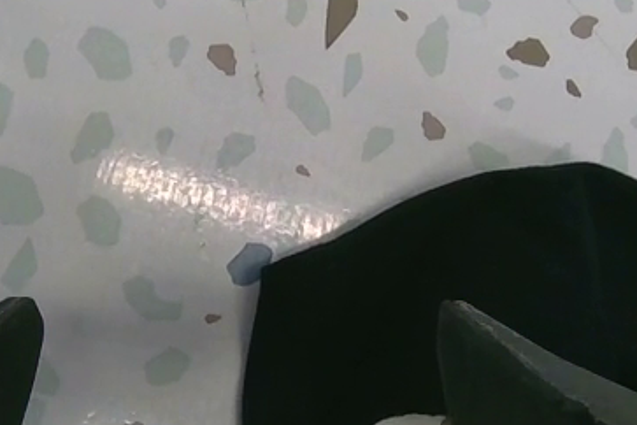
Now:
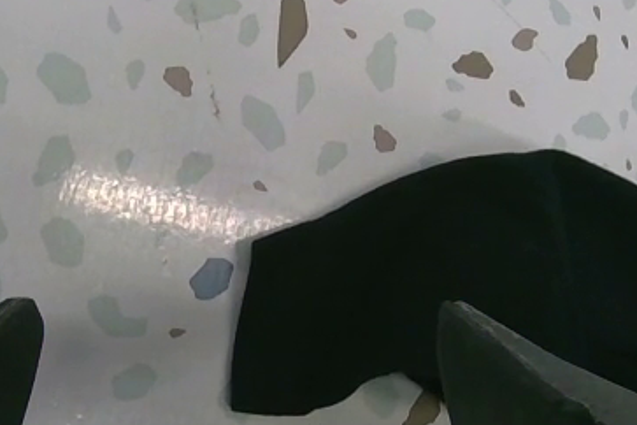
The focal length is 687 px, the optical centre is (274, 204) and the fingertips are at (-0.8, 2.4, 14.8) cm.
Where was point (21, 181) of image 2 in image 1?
[60, 157]
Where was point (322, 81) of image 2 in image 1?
[370, 64]
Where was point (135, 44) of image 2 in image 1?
[180, 20]
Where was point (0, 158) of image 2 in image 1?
[39, 133]
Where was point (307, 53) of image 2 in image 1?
[356, 35]
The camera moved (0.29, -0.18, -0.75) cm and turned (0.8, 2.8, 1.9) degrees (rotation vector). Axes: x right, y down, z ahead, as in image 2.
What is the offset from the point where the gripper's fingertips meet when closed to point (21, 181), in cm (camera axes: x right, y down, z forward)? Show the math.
Same point in image 1: (60, 157)
Lens distortion: small
Without the rotation = (60, 157) rotated by (-0.8, -2.8, -1.9) degrees = (21, 174)
Parallax in y = 174 − 181 = -7 px, too small to triangulate
Depth by eye ≈ 20.4 cm
Right of the camera = (x − centre x) × depth ÷ focal length = (21 − 274) × 20.4 ÷ 687 = -7.5 cm
Down from the camera = (y − centre y) × depth ÷ focal length = (181 − 204) × 20.4 ÷ 687 = -0.7 cm
From the fingertips = (right, down, depth) − fingertips = (-7.5, -0.7, 20.4) − (-0.8, 2.4, 14.8) = (-6.7, -3.1, 5.6) cm
Is that point where the fingertips would close? no
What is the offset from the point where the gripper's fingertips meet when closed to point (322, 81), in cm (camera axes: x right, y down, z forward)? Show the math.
Same point in image 1: (370, 64)
Lens distortion: small
Without the rotation = (370, 64) rotated by (-0.8, -2.8, -1.9) degrees = (331, 72)
Parallax in x = 331 − 322 = 9 px, too small to triangulate
Depth by eye ≈ 24.3 cm
Right of the camera = (x − centre x) × depth ÷ focal length = (322 − 274) × 24.3 ÷ 687 = 1.7 cm
Down from the camera = (y − centre y) × depth ÷ focal length = (81 − 204) × 24.3 ÷ 687 = -4.4 cm
From the fingertips = (right, down, depth) − fingertips = (1.7, -4.4, 24.3) − (-0.8, 2.4, 14.8) = (2.5, -6.8, 9.5) cm
Is that point where the fingertips would close? no
